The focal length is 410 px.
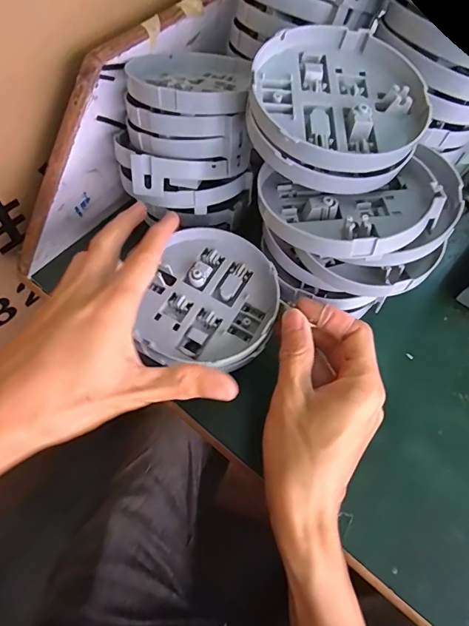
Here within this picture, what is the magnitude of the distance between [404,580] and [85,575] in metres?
0.33

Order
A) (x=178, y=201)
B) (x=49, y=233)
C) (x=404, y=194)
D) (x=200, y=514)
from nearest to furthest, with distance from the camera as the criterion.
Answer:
1. (x=404, y=194)
2. (x=178, y=201)
3. (x=49, y=233)
4. (x=200, y=514)

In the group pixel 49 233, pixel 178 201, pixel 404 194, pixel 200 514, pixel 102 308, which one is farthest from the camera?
pixel 200 514

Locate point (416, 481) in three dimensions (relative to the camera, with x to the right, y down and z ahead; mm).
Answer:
(132, 122, 300)

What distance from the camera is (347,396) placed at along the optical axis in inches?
9.49

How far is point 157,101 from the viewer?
26.6 centimetres

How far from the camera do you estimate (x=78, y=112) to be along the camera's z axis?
302 mm

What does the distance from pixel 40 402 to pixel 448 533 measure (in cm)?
27.9

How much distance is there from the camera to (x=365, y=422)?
0.798ft

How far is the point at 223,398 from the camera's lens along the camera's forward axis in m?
0.23

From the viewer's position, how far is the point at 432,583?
0.885 ft

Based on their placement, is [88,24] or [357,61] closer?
[357,61]

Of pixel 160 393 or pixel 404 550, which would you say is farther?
pixel 404 550

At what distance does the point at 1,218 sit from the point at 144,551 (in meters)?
0.37

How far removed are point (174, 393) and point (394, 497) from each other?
18.1 cm

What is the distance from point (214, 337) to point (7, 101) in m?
0.23

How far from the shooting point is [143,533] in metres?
0.47

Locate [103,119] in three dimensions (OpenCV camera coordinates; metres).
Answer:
(-0.101, -0.149, 0.319)

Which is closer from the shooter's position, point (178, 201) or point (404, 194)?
point (404, 194)

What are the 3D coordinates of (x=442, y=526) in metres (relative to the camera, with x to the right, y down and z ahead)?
(0.144, 0.148, 0.287)

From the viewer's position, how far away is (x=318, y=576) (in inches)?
8.60

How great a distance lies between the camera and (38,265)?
1.167 feet

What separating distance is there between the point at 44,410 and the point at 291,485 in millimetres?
137
